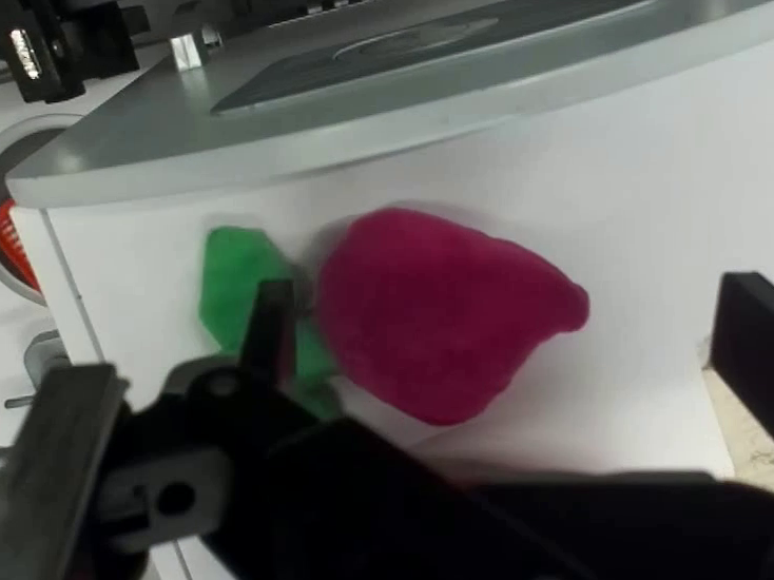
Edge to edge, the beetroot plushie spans 58 millimeters.
